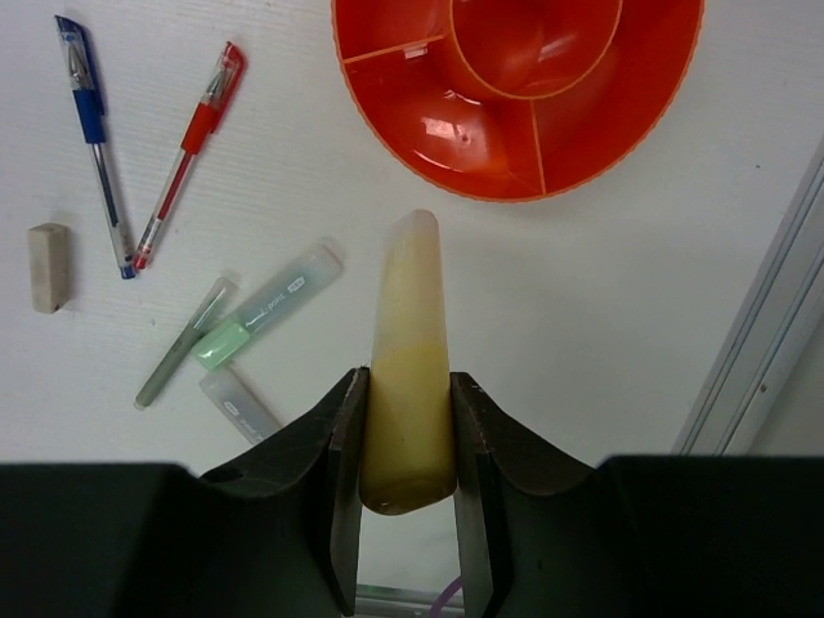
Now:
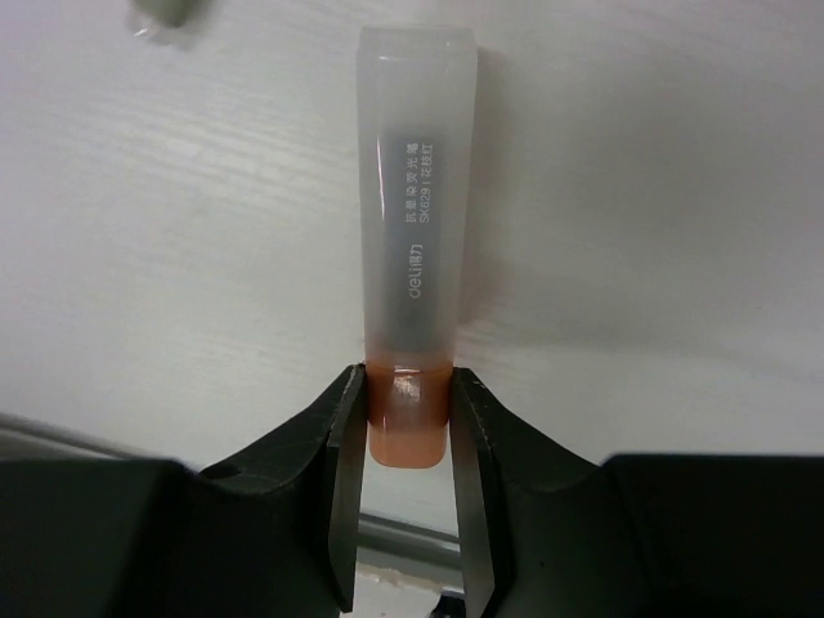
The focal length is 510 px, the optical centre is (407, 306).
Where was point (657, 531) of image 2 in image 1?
on the gripper
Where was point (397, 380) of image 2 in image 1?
moved
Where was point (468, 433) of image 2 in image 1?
on the gripper
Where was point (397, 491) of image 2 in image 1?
hidden
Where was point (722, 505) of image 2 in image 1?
on the gripper
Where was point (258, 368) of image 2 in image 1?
hidden
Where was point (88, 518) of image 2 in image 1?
on the gripper
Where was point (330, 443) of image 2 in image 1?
on the gripper
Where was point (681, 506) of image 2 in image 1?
on the gripper
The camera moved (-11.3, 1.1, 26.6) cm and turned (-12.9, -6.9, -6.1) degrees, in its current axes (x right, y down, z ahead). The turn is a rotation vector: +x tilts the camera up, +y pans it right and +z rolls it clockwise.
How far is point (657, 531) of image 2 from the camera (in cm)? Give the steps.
In image 1: it moves with the camera, so can't triangulate
Depth ≈ 3.0 cm
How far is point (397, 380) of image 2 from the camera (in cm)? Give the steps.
In image 1: it moved, so can't triangulate
Depth ≈ 12.6 cm
